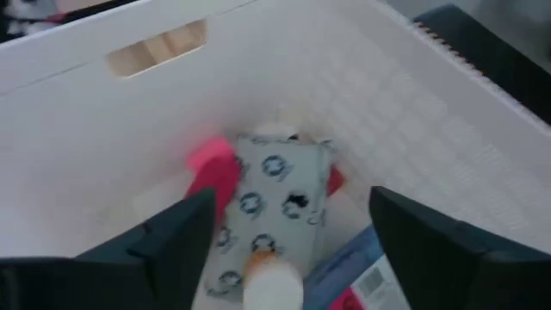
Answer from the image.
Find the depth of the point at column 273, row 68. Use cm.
roughly 31.8 cm
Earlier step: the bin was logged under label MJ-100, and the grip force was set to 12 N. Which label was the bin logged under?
The bin was logged under label MJ-100.
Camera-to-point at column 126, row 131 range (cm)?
roughly 26.2 cm
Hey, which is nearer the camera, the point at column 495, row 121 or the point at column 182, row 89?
the point at column 495, row 121
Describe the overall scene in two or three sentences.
A camera looks down into a white bin with a few items at the bottom. Among them are a pale grey pack with a repeated dark pattern, some red or pink things, a dark blue item and something with a rounded white end. Dark gripper fingers reach in from the lower edge, and the picture is rather blurry.
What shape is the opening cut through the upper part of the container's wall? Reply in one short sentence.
It is a long, rounded rectangle.
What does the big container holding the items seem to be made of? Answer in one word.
Plastic.
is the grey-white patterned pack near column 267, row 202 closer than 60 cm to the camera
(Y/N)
Y
